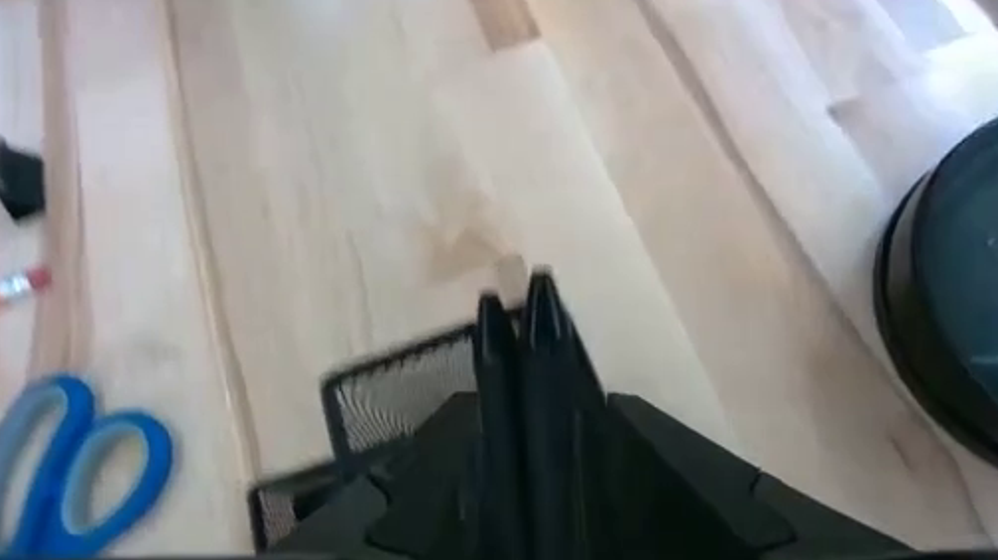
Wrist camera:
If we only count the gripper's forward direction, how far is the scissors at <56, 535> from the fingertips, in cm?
The approach depth from the fingertips to the scissors at <56, 535> is about 8.9 cm.
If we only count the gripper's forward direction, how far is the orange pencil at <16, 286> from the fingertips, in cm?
The approach depth from the fingertips to the orange pencil at <16, 286> is about 17.0 cm.
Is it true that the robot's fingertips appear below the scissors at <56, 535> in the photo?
No.
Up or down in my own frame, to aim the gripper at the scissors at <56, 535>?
For pointing at the scissors at <56, 535>, the required vertical shift in gripper coordinates is down.
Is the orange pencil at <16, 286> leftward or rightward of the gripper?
In the photo, the orange pencil at <16, 286> is found to the left of the gripper.
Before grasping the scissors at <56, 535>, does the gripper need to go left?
yes
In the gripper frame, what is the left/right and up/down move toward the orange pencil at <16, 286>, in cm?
The alignment correction needed for the orange pencil at <16, 286> in gripper coordinates is 21.9 cm left and 3.0 cm down.
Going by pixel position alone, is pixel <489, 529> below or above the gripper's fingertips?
In the frame, pixel <489, 529> is below the gripper's fingertips.
